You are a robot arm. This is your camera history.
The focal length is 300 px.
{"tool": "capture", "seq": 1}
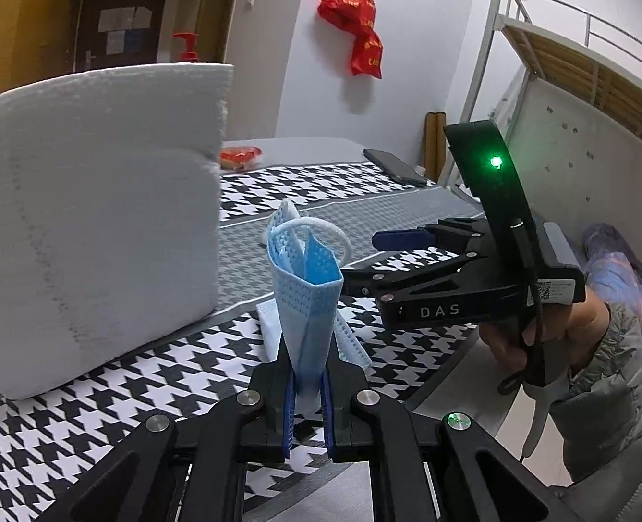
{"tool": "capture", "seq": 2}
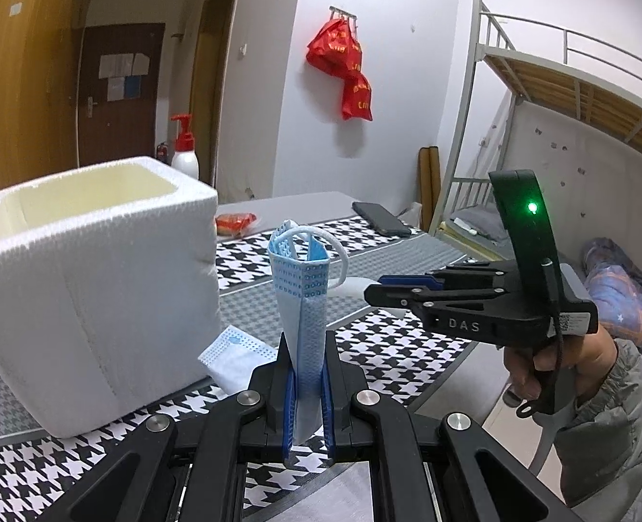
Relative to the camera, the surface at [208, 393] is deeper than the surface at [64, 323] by 10.5 cm.
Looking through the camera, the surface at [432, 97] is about 201.9 cm away.
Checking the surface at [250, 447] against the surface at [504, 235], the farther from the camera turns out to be the surface at [504, 235].
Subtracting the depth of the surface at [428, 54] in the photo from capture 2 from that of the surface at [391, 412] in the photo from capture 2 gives -169.7 cm.
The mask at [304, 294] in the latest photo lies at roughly 8.3 cm from the camera.
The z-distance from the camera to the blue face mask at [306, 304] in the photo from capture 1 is 7.9 cm.
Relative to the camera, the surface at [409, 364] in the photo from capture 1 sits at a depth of 20.1 cm.
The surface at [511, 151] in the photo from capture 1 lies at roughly 183.7 cm from the camera.
